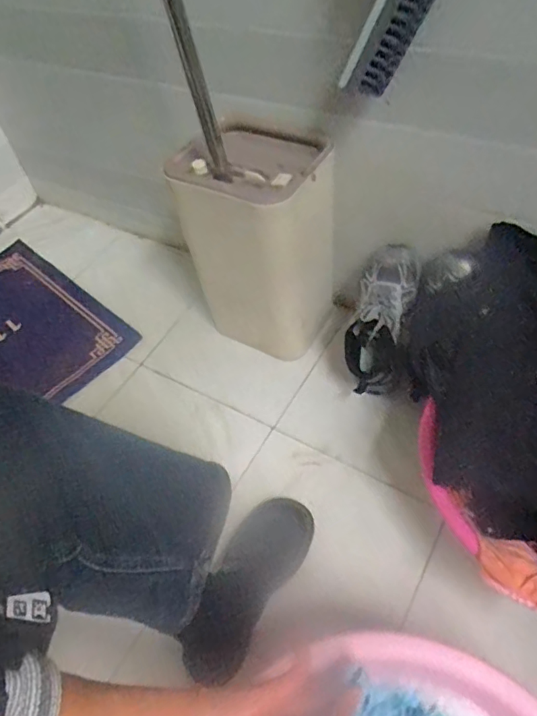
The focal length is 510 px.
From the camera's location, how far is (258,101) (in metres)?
0.812

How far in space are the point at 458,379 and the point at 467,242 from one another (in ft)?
0.673

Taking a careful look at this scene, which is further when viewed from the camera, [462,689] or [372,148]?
[372,148]

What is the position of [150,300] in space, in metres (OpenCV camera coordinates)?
(-0.264, -0.128, 1.135)

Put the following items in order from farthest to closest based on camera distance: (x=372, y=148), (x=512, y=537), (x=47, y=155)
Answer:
1. (x=47, y=155)
2. (x=372, y=148)
3. (x=512, y=537)

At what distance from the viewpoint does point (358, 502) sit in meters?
0.775

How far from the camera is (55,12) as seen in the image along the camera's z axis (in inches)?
32.11

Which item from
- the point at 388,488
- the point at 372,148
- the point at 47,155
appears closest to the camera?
the point at 372,148

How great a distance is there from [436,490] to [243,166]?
514 millimetres

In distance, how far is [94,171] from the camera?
1.134 metres

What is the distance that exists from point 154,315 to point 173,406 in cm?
25.8

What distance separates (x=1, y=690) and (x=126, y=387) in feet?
2.283

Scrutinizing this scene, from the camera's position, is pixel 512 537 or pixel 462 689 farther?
pixel 512 537

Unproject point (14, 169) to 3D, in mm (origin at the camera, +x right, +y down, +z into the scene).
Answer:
(-617, -458, 1231)

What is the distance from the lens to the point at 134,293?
115.1cm

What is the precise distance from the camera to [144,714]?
0.388 meters

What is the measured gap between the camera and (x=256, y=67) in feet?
2.519

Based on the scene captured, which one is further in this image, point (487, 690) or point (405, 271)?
point (405, 271)

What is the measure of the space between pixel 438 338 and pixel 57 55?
84.3cm

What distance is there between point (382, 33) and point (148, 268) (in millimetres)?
756

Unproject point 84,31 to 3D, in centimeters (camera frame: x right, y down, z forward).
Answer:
(-31.8, -56.2, 87.2)

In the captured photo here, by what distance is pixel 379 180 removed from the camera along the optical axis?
73.0cm

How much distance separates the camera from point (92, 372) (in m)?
1.001
